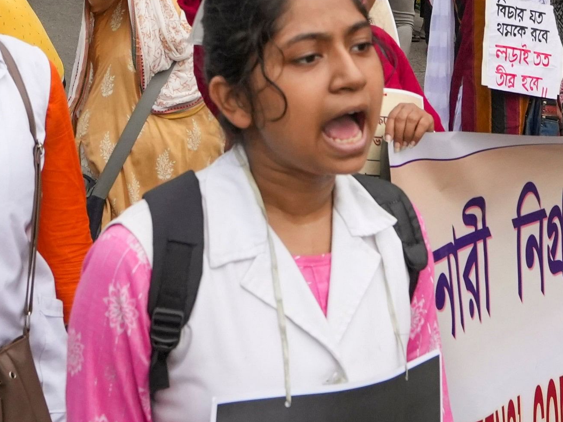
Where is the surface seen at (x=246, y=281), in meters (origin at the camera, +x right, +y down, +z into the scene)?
(-0.05, 0.09, 1.87)

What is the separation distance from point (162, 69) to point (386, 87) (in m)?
0.71

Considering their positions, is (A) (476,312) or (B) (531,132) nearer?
(A) (476,312)

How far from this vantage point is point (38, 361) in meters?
2.72

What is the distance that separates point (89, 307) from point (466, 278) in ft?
4.33

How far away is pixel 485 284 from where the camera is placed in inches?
120

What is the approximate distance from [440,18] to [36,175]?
201 cm

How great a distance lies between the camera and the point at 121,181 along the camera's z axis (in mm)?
3603

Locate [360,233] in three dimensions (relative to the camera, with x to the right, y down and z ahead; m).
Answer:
(0.11, 0.03, 1.99)

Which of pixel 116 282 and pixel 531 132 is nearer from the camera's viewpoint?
pixel 116 282

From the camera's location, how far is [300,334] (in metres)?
1.87

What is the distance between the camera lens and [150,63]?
3.63 meters

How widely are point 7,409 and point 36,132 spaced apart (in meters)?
0.51

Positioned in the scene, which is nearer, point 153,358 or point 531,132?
point 153,358

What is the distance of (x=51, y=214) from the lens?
2.74 metres

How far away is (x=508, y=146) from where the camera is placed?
3.07 m

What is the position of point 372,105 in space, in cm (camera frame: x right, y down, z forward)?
(13, -15, 194)

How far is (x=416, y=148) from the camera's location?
290cm

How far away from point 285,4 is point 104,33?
1.93 m

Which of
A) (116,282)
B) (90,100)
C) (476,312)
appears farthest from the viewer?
(90,100)

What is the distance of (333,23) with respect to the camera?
6.33 feet

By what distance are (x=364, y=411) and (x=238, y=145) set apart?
42 centimetres

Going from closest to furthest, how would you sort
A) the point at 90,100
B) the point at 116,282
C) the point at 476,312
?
the point at 116,282 < the point at 476,312 < the point at 90,100
